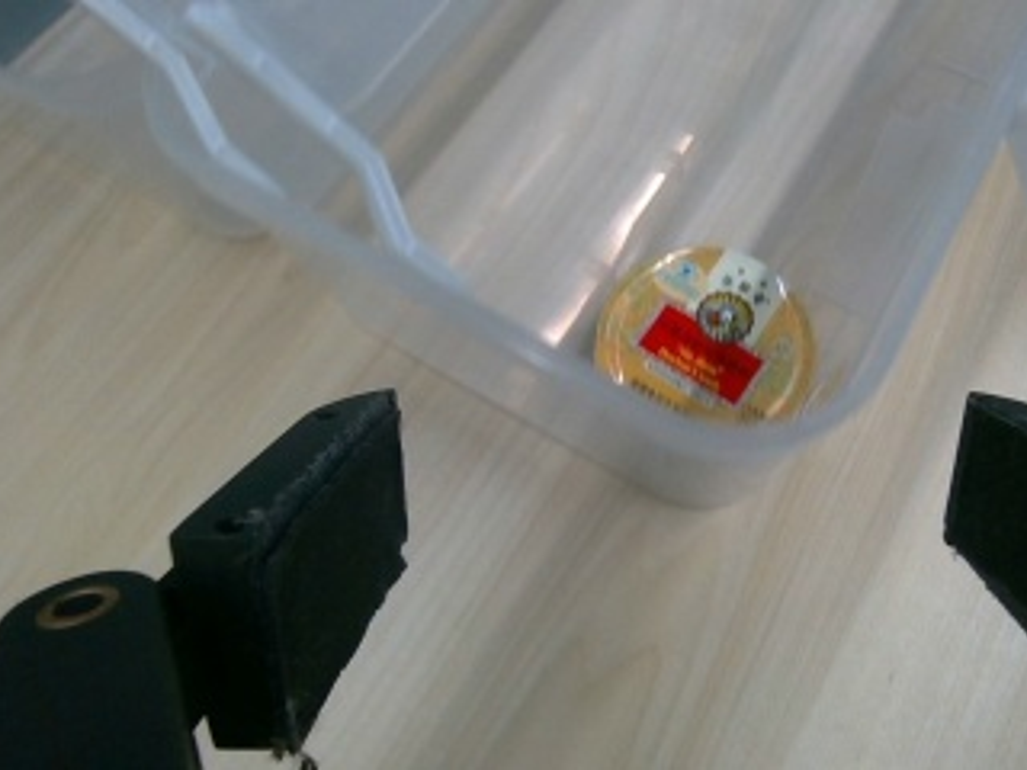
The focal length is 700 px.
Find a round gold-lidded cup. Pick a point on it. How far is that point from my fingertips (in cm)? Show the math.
Where the fingertips would meet: pixel (675, 431), depth ≈ 11.4 cm
Round gold-lidded cup: pixel (707, 338), depth ≈ 22.3 cm
Forward = object depth - fingertip depth = 22.3 - 11.4 = 10.9 cm
Right of the fingertips ≈ 1.9 cm
Down from the fingertips ≈ -2.3 cm
Distance = sqrt(forward^2 + right^2 + down^2) = sqrt(10.9^2 + 1.9^2 + (-2.3)^2) = 11.3 cm
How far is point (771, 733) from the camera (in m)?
0.206
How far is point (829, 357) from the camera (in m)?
0.245
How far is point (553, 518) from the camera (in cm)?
23.0
